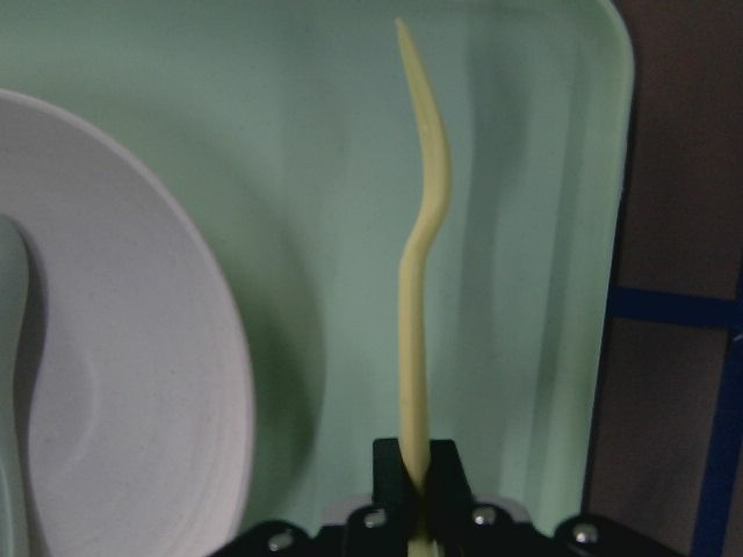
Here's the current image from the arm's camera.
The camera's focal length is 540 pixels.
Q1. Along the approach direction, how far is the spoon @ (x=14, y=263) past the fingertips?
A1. 0.7 inches

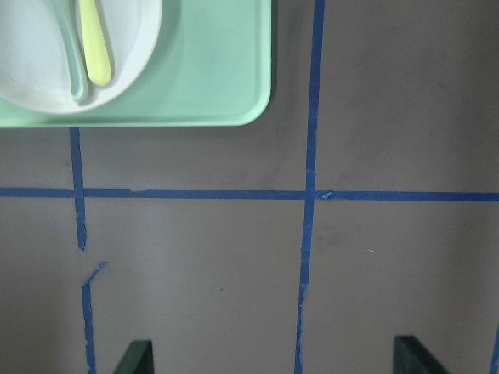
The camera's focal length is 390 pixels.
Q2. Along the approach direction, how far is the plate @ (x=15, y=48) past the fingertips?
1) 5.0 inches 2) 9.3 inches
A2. 2) 9.3 inches

